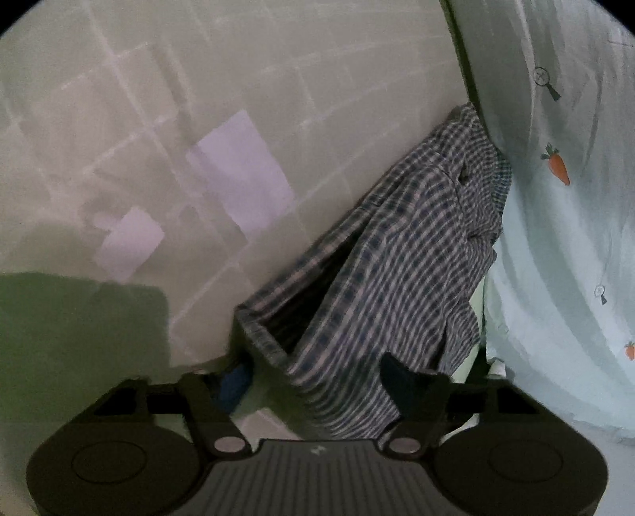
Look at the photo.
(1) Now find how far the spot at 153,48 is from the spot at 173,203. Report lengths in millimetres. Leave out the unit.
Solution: 71
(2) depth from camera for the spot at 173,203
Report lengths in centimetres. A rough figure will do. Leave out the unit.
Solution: 11
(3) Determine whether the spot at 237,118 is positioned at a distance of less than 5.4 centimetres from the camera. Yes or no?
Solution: No.
